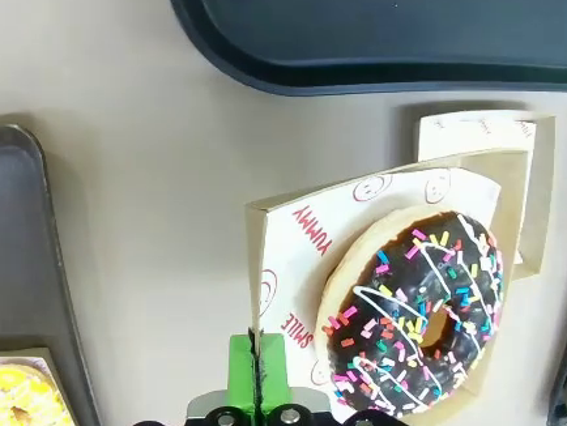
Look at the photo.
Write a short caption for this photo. Green gripper holding a boxed donut
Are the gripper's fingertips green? Yes, the gripper's fingertips are green.
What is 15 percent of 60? 9
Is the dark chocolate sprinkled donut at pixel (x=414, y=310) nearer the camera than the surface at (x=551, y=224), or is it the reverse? dark chocolate sprinkled donut at pixel (x=414, y=310)
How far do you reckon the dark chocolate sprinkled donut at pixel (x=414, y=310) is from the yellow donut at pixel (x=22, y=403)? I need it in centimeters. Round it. 36
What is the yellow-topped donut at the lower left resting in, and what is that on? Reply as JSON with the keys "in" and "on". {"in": "small box", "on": "dark tray"}
